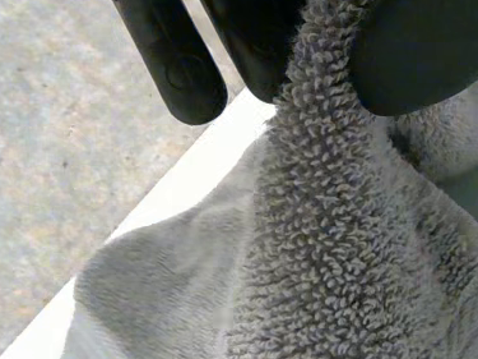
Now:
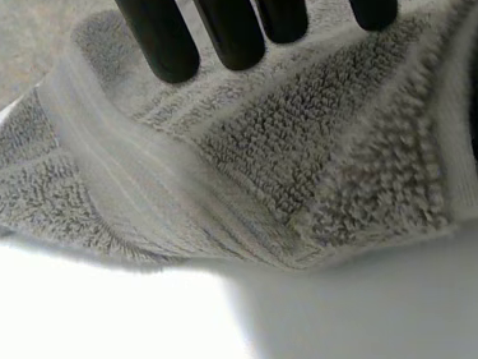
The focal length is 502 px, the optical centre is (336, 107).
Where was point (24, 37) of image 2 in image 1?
[21, 267]
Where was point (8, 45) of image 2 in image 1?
[4, 280]
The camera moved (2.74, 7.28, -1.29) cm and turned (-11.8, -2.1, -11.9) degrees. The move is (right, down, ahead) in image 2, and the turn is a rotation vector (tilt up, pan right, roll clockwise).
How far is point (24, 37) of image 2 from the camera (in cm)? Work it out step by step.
Same point in image 1: (21, 267)
Lens distortion: small
Corrected for the turn = (21, 267) rotated by (11.8, 2.1, 11.9) degrees = (40, 95)
Parallax in y = 95 − 37 = 58 px
Pixels from centre = 95 − 107 = -12 px
Depth = (focal length × move down − pixels from centre × move ahead) ÷ parallax = (502 × 7.28 − (-12) × (-1.29)) ÷ 58 = (3654.56 − 15.48) ÷ 58 = 3639.08 ÷ 58 = 62.7 cm
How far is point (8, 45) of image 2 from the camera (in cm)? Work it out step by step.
Same point in image 1: (4, 280)
Lens distortion: small
Corrected for the turn = (4, 280) rotated by (11.8, 2.1, 11.9) degrees = (24, 104)
Parallax in y = 104 − 45 = 59 px
Pixels from centre = 104 − 107 = -3 px
Depth = (focal length × move down − pixels from centre × move ahead) ÷ parallax = (502 × 7.28 − (-3) × (-1.29)) ÷ 59 = (3654.56 − 3.87) ÷ 59 = 3650.69 ÷ 59 = 61.9 cm
